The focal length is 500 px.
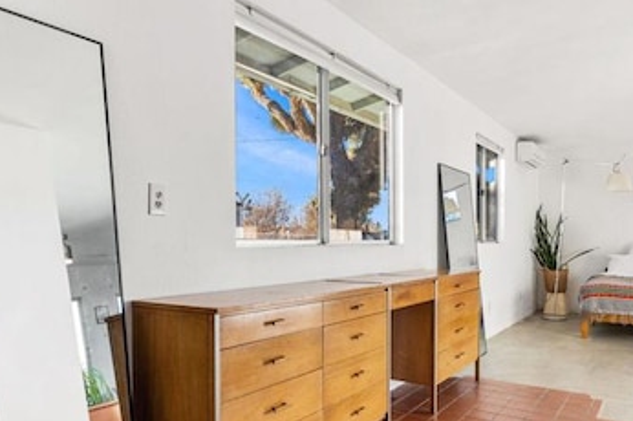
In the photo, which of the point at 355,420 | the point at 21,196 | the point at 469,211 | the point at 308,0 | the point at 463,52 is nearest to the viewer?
the point at 21,196

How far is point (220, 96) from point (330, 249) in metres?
1.20

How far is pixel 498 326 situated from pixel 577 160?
3327 millimetres

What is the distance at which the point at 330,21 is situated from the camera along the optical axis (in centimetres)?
314

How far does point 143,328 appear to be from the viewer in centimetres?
186

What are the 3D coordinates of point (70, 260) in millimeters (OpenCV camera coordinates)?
(-801, 169, 1642)

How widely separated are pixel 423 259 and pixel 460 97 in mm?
1796

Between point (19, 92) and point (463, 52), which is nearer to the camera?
point (19, 92)

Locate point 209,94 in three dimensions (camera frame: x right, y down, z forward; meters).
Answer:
(-0.48, -0.52, 2.31)

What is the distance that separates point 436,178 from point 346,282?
2.03m

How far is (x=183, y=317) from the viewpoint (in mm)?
1729

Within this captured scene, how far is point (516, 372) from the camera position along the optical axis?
4095 mm

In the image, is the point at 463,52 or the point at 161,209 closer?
the point at 161,209

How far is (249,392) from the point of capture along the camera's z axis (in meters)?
1.75

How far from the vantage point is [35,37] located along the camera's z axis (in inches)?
65.5

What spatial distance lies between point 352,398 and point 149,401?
3.07ft

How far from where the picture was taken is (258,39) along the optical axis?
9.03 ft

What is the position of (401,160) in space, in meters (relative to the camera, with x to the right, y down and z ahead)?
(0.66, -0.38, 3.84)

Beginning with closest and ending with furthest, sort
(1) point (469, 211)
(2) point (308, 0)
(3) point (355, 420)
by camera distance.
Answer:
1. (3) point (355, 420)
2. (2) point (308, 0)
3. (1) point (469, 211)

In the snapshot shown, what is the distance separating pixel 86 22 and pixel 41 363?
1185 millimetres

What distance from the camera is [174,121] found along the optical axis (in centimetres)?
214

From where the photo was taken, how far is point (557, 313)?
6.84 metres

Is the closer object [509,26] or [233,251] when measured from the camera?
[233,251]
